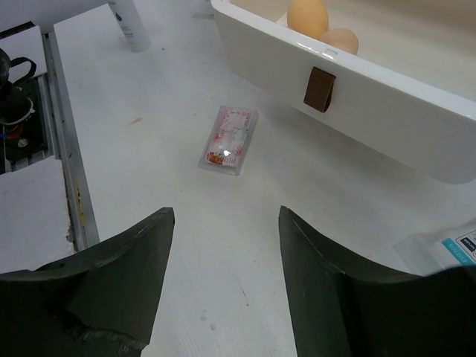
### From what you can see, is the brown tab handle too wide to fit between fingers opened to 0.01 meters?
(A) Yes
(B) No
(A) Yes

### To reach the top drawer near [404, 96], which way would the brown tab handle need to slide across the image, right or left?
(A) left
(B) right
(B) right

